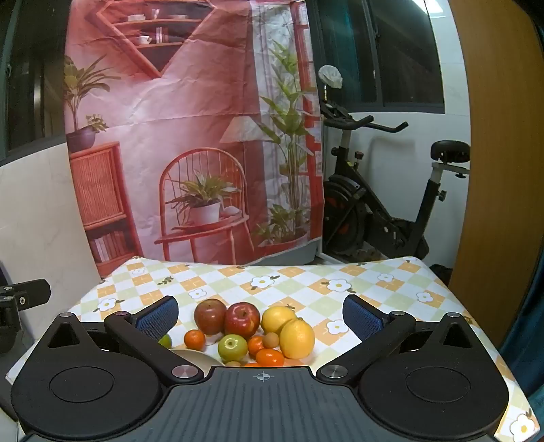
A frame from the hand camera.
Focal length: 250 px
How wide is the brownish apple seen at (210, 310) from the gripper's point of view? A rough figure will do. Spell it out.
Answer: Two inches
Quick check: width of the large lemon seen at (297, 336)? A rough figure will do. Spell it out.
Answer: Two inches
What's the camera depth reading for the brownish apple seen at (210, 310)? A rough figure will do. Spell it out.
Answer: Sixteen inches
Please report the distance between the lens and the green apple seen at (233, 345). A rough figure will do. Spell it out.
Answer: Fourteen inches
